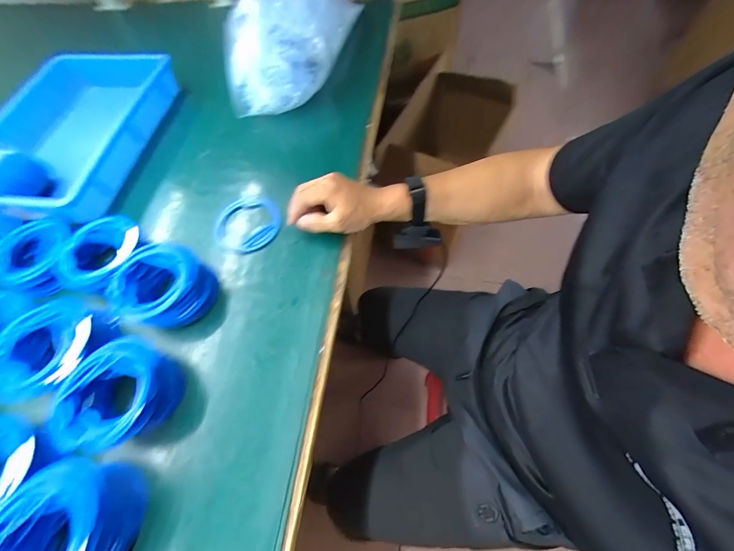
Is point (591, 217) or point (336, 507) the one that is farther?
point (336, 507)

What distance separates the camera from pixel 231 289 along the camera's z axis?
43.4cm

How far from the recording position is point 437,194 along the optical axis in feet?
1.39

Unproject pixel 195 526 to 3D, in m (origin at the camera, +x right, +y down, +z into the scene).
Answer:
(-0.171, 0.250, 0.318)

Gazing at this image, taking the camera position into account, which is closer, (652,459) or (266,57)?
(652,459)

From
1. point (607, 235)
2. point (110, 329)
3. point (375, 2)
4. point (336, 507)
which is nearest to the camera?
point (607, 235)

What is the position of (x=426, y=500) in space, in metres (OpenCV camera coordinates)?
(0.090, 0.340, 0.484)

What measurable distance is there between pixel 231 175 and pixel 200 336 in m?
0.28

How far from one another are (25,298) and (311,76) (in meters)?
0.55

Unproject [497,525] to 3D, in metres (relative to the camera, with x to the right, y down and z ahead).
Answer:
(0.181, 0.345, 0.442)

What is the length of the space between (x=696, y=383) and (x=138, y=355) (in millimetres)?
464

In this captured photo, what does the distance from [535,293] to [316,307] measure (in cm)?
40.0

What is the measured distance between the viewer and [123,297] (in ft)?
1.26

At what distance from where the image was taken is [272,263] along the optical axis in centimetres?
44.8

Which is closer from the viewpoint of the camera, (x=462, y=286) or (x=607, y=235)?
(x=607, y=235)

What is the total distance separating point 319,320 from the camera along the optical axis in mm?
404

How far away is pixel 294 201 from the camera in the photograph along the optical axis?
0.42m

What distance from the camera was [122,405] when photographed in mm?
378

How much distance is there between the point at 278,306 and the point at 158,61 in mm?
543

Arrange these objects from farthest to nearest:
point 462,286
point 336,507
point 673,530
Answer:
point 462,286, point 336,507, point 673,530

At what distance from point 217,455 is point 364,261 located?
94.6cm

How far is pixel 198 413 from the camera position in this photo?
0.38m

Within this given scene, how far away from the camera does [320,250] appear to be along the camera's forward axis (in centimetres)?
45.7
